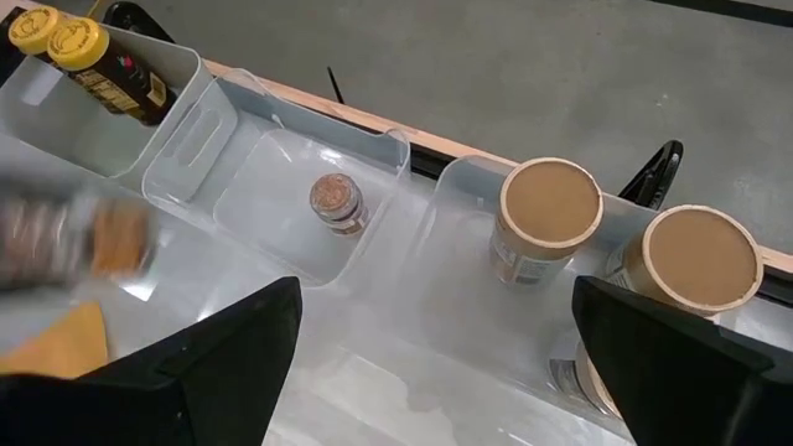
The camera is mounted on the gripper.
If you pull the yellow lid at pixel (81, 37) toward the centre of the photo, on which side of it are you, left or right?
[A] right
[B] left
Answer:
[A]
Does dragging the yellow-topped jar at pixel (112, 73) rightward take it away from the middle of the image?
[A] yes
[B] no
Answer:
[B]
